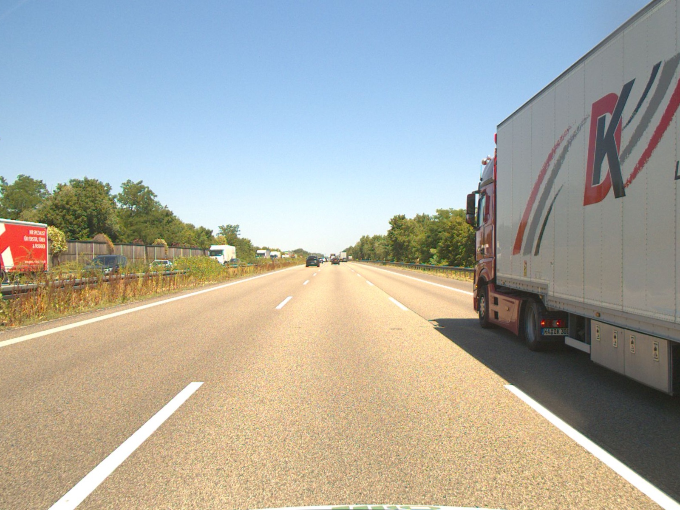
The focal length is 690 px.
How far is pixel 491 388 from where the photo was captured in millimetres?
7854

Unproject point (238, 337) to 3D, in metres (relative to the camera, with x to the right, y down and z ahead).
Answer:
(-1.84, 1.42, 12.44)

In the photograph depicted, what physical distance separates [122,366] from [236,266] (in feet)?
148

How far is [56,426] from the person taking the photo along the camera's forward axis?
19.6 ft

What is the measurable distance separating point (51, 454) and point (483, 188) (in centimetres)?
1141

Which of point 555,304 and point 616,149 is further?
point 555,304

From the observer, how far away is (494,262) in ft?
46.4

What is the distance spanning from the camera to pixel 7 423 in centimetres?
605

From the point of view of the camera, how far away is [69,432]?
5.81 metres

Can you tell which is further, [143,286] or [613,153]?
[143,286]

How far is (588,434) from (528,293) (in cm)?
688

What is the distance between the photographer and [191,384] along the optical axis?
7.84m

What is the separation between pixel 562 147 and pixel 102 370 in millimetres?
6946

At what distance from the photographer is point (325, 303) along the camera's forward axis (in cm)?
2143

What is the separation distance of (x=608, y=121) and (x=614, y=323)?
9.64ft

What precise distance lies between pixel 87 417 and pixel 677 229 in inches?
227

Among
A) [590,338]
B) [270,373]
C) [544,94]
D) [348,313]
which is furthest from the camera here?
[348,313]

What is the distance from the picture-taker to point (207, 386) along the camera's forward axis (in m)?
7.80

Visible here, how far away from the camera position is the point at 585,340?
9.81m

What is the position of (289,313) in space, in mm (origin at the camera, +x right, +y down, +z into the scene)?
(-1310, 1432, 17832)

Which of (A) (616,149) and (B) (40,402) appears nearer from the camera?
(B) (40,402)

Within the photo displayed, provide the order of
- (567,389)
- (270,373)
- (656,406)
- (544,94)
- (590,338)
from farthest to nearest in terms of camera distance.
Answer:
(544,94) → (590,338) → (270,373) → (567,389) → (656,406)

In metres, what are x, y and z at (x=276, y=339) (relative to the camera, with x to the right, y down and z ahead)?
(-1.12, 1.42, 12.13)
